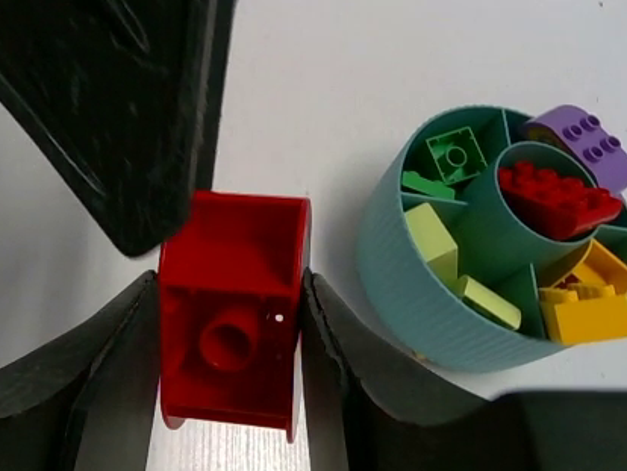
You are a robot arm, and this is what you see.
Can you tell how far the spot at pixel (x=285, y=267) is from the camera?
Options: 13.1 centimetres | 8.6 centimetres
13.1 centimetres
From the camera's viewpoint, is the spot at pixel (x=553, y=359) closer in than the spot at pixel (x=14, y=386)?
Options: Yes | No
No
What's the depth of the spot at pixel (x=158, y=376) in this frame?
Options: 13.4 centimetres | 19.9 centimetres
13.4 centimetres
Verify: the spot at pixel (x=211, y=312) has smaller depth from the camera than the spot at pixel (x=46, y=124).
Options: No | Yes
No
